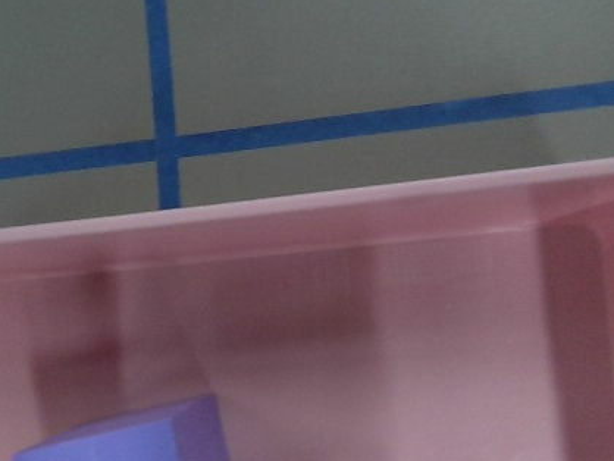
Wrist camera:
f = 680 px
> camera to the spot at (379, 354) distance pls
Report lengths in cm. Use a full sentence.
The distance from the camera to the spot at (379, 354) is 28.4 cm.
> So how far away from us is the spot at (35, 80) in this picture, in cm? Use a full sentence.
The range from the camera to the spot at (35, 80) is 31.2 cm.
> Could you work out the distance between the spot at (572, 2) and the spot at (379, 354), in cm? Use a full sentence.
A straight line from the spot at (572, 2) to the spot at (379, 354) would be 16.8 cm long.
